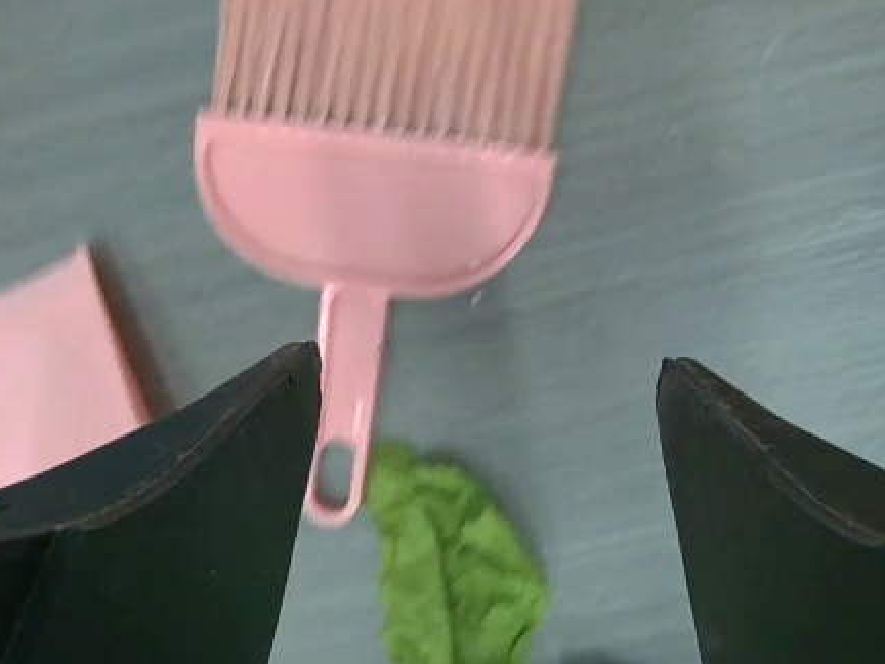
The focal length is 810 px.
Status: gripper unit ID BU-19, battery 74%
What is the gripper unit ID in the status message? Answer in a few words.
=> BU-19
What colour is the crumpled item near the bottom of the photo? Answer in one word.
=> Green
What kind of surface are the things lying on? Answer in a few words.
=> A flat grey-green surface
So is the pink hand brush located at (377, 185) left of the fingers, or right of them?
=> Left
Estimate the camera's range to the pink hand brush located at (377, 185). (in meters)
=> Approx. 0.269 meters
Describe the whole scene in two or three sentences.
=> A pink brush with pale bristles lies on a flat greyish surface, its handle pointing towards the bottom of the photo. A crumpled green item is by the end of the handle, and part of a flat pink object shows at the left edge. Two dark gripper fingers come in from the lower left and lower right.
